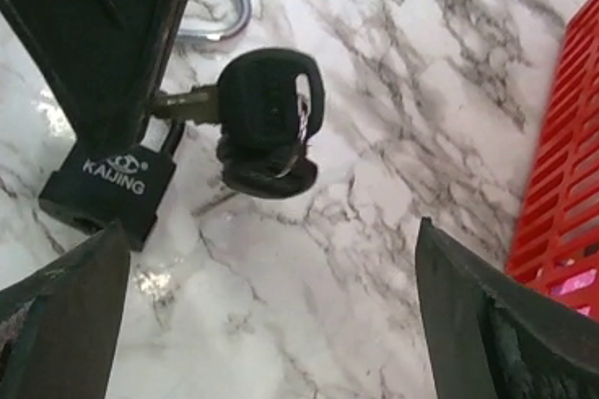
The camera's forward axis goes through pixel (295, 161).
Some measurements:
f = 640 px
[request] In the camera's frame, with x forward, y right, z up, what is the (x, y, z) position of the black padlock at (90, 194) in metres?
[reply] (0.312, -0.100, -0.016)
